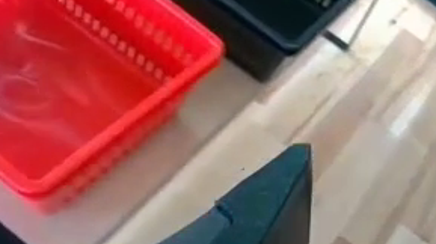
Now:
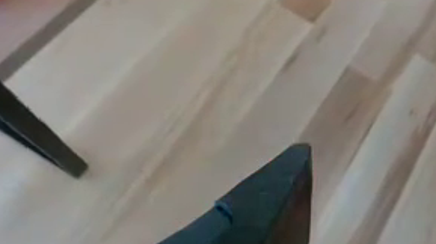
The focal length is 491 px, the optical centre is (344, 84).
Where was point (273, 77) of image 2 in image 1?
hidden
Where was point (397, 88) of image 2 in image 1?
out of view
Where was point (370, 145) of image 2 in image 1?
out of view
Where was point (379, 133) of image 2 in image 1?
out of view
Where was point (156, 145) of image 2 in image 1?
out of view
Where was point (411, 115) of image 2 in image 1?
out of view
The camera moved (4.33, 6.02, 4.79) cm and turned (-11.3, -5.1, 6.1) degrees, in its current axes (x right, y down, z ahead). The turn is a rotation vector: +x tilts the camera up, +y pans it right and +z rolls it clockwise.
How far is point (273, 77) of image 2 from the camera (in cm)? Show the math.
Same point in image 1: hidden, so can't triangulate
Estimated depth: about 39.5 cm
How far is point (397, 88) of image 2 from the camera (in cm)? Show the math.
Same point in image 1: out of view, so can't triangulate
Estimated depth: about 41.9 cm
